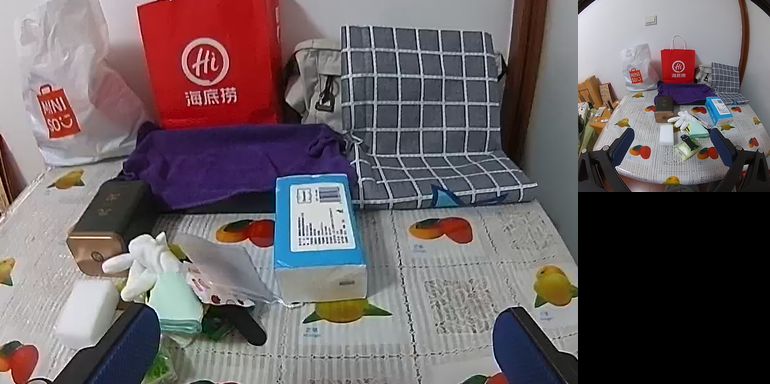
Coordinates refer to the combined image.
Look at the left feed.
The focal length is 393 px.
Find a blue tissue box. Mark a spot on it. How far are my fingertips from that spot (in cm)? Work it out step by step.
Where the fingertips would meet: pixel (330, 302), depth ≈ 12.9 cm
Blue tissue box: pixel (318, 234), depth ≈ 40.4 cm
Forward = object depth - fingertip depth = 40.4 - 12.9 = 27.5 cm
Right of the fingertips ≈ -1.1 cm
Down from the fingertips ≈ 0.5 cm
Straight-line distance = sqrt(forward^2 + right^2 + down^2) = sqrt(27.5^2 + (-1.1)^2 + 0.5^2) = 27.5 cm
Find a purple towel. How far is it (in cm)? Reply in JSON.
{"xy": [240, 161], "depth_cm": 64.2}
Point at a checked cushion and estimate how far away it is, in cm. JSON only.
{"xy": [422, 107], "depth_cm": 61.2}
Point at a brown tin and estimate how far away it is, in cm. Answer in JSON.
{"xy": [107, 224], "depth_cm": 41.3}
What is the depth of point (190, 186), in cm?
58.0
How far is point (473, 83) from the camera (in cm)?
61.2
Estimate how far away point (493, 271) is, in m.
0.43
